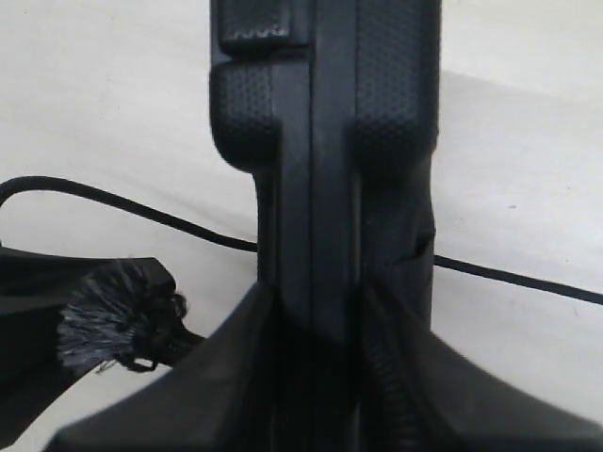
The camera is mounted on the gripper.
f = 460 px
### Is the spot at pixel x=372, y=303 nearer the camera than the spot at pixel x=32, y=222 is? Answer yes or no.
Yes

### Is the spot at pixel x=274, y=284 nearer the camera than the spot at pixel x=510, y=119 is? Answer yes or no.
Yes

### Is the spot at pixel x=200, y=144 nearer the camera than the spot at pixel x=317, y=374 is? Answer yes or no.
No

